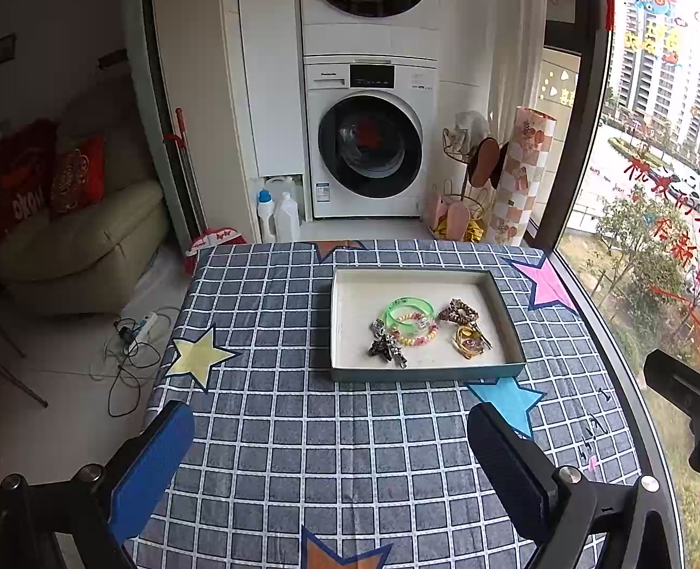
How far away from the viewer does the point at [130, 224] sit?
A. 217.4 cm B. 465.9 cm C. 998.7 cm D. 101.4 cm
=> D. 101.4 cm
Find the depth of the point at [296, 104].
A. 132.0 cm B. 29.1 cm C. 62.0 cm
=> A. 132.0 cm
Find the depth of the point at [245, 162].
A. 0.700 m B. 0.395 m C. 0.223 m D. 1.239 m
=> D. 1.239 m
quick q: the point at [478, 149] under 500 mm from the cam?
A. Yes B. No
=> B. No
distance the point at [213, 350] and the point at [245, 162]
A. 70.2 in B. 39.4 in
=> B. 39.4 in
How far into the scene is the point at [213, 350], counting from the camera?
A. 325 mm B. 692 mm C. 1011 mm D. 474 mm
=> D. 474 mm
